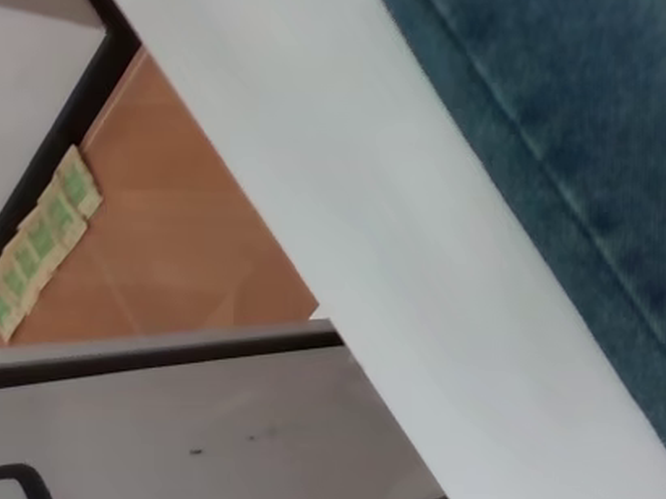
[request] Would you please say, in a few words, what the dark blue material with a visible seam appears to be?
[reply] Denim-like fabric
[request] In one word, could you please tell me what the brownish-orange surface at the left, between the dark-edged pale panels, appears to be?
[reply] Floor
[request] For this image, determine the depth of point (x=514, y=179). Answer in cm. Say it as you would aloud.
[reply] Twenty-six centimetres
[request] Depth estimate for the orange floor seen at (x=180, y=226), please. Answer in cm. Say it as you would aloud.
[reply] One hundred thirty-five centimetres
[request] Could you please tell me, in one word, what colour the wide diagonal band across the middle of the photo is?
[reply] White
